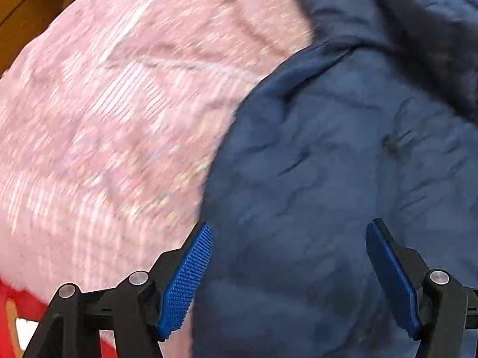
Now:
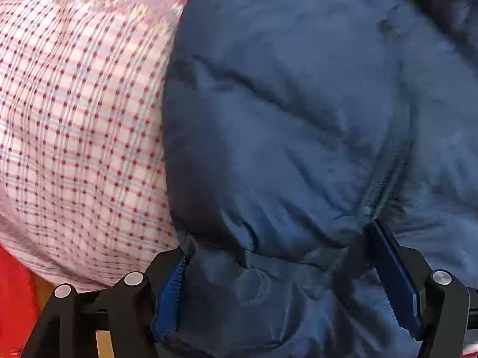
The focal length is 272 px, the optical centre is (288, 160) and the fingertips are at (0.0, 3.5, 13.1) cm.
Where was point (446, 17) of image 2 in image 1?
[458, 94]
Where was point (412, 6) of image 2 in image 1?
[423, 92]
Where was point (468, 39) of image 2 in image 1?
out of view
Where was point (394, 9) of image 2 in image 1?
[402, 109]
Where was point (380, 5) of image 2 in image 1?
[384, 112]
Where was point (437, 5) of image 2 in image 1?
[447, 84]
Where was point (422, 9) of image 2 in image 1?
[434, 92]
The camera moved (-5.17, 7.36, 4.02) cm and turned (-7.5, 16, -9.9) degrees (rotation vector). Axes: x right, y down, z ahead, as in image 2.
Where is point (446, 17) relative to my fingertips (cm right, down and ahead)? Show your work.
Match in image 1: (458, 94)
Lens distortion: too large to triangulate
Depth ≈ 21.7 cm
Right of the camera ≈ 16.3 cm
Down from the camera ≈ -14.8 cm
Offset = (right, down, depth) - fingertips = (16.3, -14.8, 21.7) - (0.0, 3.5, 13.1) = (16.3, -18.3, 8.6) cm
Between the fingers? no
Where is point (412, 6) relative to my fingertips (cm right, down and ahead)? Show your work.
Match in image 1: (423, 92)
Lens distortion: too large to triangulate
Depth ≈ 21.2 cm
Right of the camera ≈ 12.0 cm
Down from the camera ≈ -14.9 cm
Offset = (right, down, depth) - fingertips = (12.0, -14.9, 21.2) - (0.0, 3.5, 13.1) = (12.0, -18.4, 8.1) cm
Between the fingers? no
